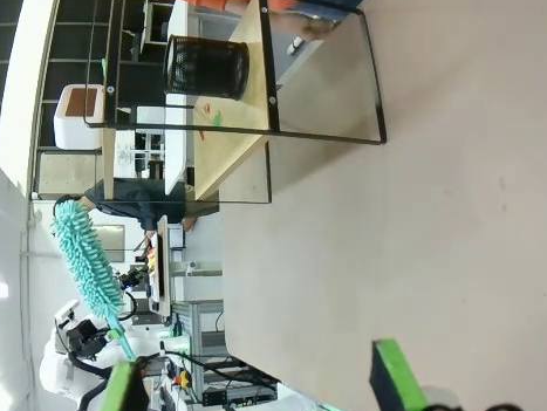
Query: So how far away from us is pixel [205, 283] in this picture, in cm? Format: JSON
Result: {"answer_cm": 314.1}
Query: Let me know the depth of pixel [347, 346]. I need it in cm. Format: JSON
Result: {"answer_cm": 60.6}
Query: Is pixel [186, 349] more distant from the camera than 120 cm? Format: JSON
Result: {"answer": true}
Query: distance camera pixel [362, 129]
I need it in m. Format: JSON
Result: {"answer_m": 0.578}
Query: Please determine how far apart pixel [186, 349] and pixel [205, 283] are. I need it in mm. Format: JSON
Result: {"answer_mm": 903}
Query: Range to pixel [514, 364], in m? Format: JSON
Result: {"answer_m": 0.328}
